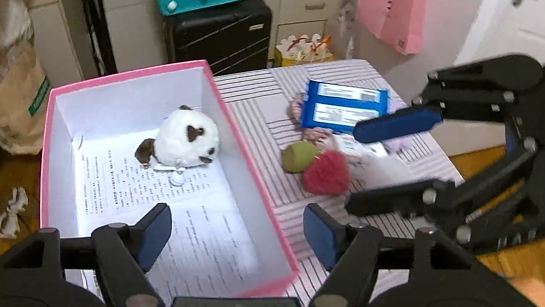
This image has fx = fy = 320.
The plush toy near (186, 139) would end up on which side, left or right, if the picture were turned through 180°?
Right.

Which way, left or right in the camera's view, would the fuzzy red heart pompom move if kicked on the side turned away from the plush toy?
Left.

